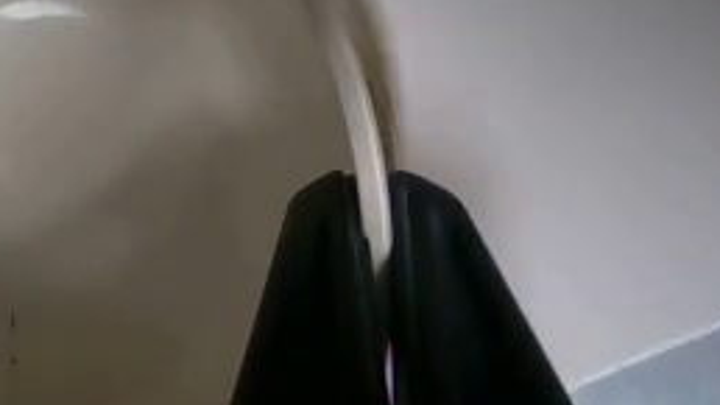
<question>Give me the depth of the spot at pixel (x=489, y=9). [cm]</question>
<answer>It's roughly 21.8 cm from the lens.</answer>
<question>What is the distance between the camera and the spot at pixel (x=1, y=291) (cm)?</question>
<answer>19.7 cm from the camera.</answer>
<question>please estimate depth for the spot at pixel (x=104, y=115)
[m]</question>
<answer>That's 0.192 m.</answer>
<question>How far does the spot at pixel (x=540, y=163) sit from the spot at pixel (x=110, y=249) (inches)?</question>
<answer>Approximately 3.9 in.</answer>
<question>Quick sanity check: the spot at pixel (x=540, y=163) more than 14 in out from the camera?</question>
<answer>No.</answer>
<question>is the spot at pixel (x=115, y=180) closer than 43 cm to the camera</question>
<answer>Yes.</answer>
